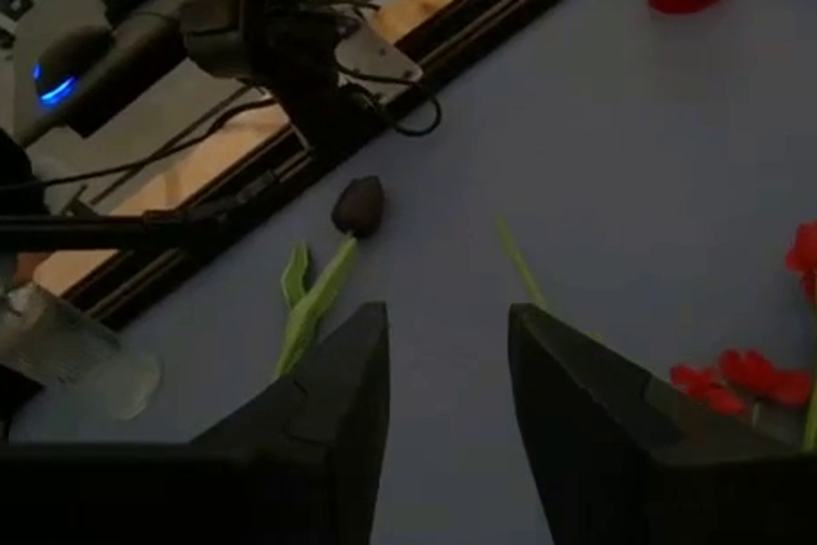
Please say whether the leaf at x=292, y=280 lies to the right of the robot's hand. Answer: no
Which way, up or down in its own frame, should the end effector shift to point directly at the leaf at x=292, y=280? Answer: down
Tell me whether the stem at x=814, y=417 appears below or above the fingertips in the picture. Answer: below
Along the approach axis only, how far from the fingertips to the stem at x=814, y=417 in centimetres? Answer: 8.5
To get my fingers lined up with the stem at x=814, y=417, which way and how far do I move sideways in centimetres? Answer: right 14.9
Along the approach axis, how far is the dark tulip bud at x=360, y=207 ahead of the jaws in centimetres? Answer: 28.8
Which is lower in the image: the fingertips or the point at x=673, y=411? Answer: the point at x=673, y=411
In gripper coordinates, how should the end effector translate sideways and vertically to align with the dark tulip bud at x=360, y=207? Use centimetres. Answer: left 3.8, down 7.4
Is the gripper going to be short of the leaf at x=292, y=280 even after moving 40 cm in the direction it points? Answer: no
